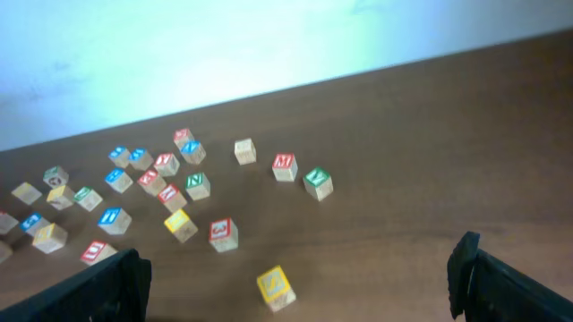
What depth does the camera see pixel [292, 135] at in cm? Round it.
55
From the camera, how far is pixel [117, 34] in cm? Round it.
60
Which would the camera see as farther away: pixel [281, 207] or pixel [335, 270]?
pixel [281, 207]
